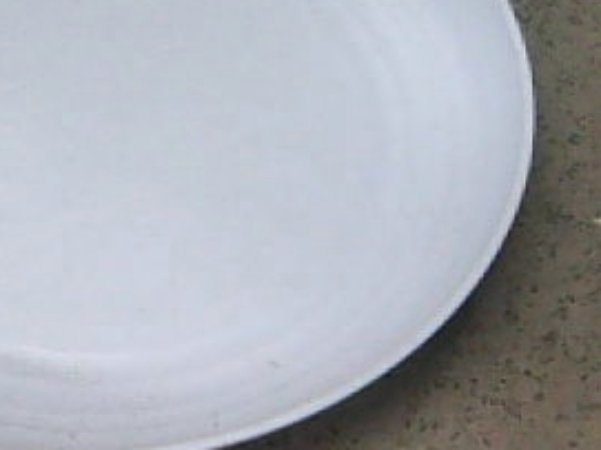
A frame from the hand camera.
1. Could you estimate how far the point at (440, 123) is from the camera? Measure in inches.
12.2in
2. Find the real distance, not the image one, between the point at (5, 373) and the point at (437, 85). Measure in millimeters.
145mm
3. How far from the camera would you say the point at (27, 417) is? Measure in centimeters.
25.4cm
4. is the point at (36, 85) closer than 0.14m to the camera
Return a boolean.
false
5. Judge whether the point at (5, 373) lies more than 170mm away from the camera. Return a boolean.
true
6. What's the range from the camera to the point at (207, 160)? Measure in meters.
0.308m
